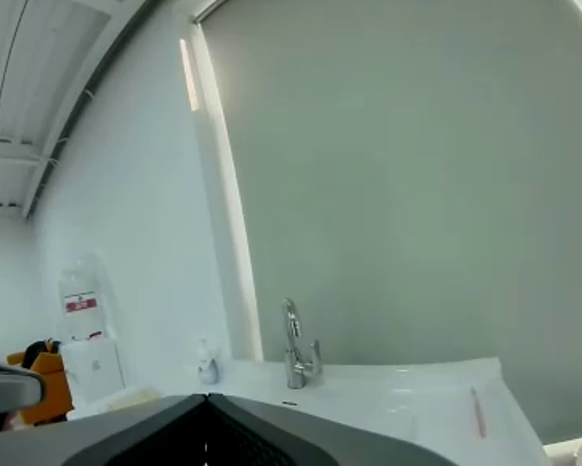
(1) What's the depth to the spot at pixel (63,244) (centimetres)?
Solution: 156.7 cm.
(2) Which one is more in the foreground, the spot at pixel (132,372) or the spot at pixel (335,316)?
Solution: The spot at pixel (335,316).
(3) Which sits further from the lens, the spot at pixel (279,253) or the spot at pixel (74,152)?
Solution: The spot at pixel (74,152).
